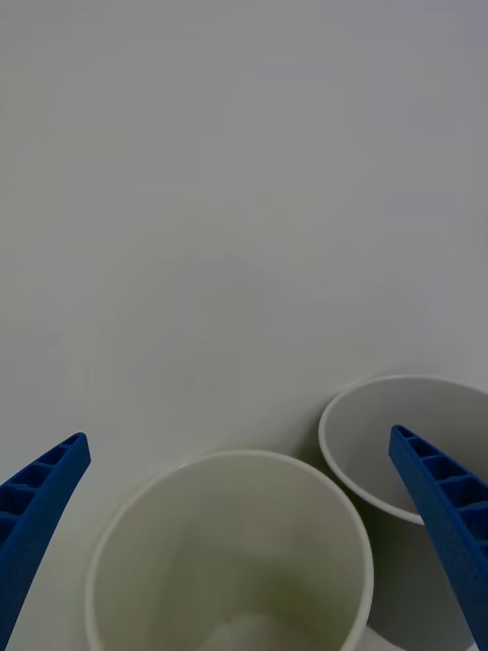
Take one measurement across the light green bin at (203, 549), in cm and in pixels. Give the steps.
Physical size ~ 20.6 cm
Edge pixels: (96, 550), (370, 550)
Size in pixels = 370 - 96 = 274 px
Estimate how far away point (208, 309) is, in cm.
33.7
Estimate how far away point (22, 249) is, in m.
0.27
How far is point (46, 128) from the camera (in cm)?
25.5
